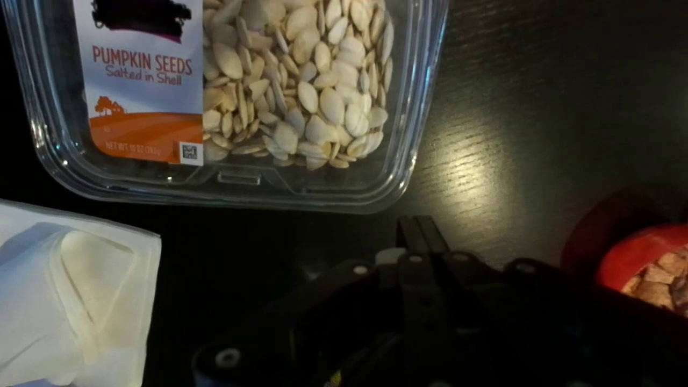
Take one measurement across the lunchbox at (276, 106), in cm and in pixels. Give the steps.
True size ≈ 20.3 cm
Endpoints: (26, 106), (428, 106)
Apparent size = 428 - 26 = 402 px
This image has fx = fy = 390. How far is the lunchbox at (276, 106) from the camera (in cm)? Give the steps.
Distance from the camera = focal length · true size / apparent size = 390 · 20.3 / 402 = 19.7 cm
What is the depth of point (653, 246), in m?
0.301
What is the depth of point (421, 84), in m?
0.226
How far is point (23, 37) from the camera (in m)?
0.168
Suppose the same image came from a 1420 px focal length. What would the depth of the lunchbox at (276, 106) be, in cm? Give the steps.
Distance from the camera = focal length · true size / apparent size = 1420 · 20.3 / 402 = 71.7 cm
